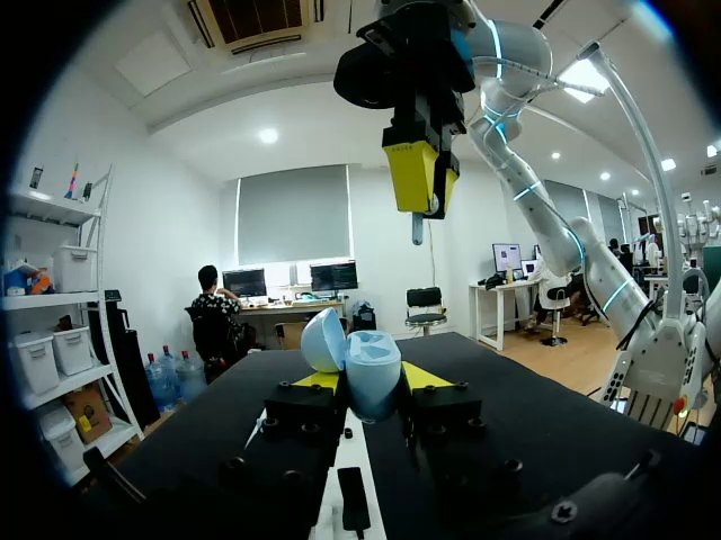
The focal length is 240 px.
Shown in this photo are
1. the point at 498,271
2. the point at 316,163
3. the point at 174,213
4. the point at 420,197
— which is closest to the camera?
the point at 420,197

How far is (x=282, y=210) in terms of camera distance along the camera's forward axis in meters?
2.858

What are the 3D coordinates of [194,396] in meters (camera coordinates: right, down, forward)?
(-1.451, 0.998, 1.342)

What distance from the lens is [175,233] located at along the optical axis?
1823 millimetres

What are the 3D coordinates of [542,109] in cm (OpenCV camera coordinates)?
(179.0, -173.4, 153.4)

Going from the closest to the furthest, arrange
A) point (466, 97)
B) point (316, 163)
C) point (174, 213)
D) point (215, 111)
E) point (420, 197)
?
point (420, 197) < point (215, 111) < point (466, 97) < point (174, 213) < point (316, 163)

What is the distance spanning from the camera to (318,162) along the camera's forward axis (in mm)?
2802

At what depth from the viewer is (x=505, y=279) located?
92.01 inches

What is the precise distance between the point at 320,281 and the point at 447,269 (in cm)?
162.5

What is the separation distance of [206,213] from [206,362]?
1872 mm

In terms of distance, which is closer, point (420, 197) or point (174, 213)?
point (420, 197)

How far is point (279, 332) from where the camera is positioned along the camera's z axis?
1463mm

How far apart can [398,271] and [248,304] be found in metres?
1.827

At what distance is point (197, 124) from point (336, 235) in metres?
2.095

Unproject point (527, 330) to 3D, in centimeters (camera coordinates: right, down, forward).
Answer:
(211.1, 75.3, 265.4)

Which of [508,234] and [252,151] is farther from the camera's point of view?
[508,234]

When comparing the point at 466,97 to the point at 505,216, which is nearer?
the point at 466,97

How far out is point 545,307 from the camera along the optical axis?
204.8 centimetres

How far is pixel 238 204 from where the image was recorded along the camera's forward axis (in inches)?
110.50

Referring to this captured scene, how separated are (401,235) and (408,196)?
290.8 cm

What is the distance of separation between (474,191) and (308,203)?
7.384 ft

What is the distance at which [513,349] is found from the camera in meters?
2.133

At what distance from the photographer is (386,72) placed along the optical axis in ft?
0.406
